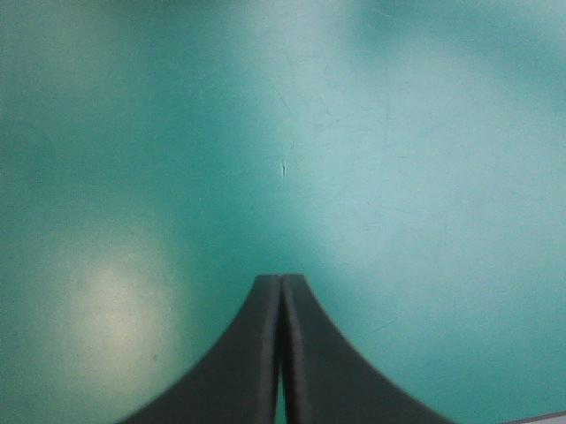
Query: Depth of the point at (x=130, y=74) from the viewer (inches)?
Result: 11in
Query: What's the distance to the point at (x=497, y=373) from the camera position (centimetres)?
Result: 24cm
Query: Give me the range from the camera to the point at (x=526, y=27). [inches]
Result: 11in
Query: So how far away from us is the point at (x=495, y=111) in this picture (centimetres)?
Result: 27cm
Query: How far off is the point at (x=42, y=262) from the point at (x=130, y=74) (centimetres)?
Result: 13cm
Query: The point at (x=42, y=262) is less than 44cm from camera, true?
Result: Yes
